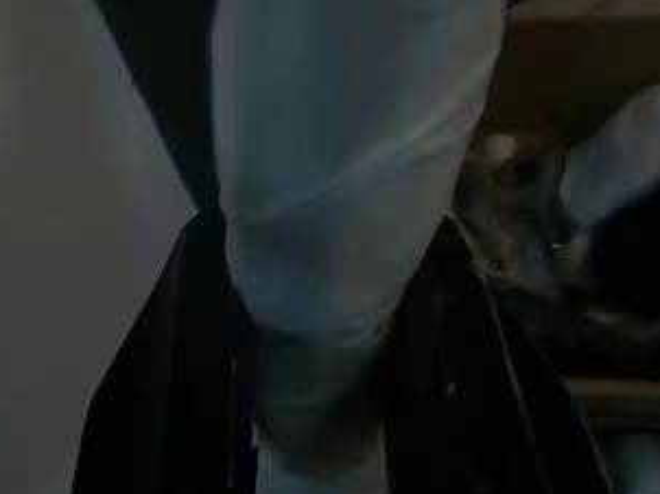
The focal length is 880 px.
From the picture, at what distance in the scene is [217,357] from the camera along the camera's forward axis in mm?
68

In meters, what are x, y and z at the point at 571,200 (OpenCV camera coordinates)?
(0.213, -0.043, 0.803)

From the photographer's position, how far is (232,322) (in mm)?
70

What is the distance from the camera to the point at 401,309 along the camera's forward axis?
8.0 cm

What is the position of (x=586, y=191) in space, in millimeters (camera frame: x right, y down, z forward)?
(224, -50, 793)

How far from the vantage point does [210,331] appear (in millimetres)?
70

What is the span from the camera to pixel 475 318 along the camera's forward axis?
7.6cm

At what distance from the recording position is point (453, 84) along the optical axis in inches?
2.43

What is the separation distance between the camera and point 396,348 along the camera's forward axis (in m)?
0.082

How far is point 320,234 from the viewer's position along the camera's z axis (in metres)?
0.069

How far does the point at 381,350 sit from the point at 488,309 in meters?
0.012

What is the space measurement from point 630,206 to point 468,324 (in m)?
0.735

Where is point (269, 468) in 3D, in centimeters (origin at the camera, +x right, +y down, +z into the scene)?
(-0.7, 2.4, 9.9)

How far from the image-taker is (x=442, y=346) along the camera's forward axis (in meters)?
0.075
